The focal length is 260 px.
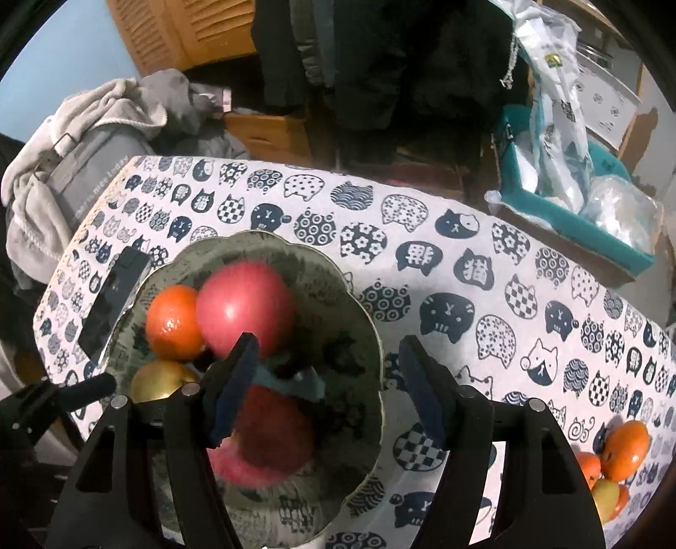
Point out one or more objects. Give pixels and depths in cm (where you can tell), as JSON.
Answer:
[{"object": "bowl", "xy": [363, 330]}, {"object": "pear", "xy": [160, 384], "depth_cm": 13.9}, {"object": "teal bin", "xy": [570, 215]}, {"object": "yellow fruit", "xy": [617, 455]}]

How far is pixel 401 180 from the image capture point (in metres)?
0.62

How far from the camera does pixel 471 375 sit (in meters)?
0.15

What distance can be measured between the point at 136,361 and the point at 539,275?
0.41 meters

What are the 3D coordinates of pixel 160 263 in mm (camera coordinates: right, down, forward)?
(-206, -12, 275)

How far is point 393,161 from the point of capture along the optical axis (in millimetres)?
644

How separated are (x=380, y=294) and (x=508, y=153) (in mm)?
315

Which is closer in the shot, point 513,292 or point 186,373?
point 186,373

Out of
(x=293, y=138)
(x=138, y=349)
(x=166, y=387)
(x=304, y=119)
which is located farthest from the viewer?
(x=293, y=138)

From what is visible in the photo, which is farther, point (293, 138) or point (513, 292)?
point (293, 138)

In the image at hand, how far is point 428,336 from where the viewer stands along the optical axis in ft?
0.55

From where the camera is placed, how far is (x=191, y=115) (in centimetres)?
55.3

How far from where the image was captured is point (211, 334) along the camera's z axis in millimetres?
153

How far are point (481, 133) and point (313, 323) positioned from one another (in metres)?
0.47

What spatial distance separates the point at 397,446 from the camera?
0.13m

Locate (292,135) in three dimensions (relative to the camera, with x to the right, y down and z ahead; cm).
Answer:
(-9.7, -38.7, 65.5)

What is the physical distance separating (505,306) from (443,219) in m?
0.10

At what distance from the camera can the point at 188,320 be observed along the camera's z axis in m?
0.17
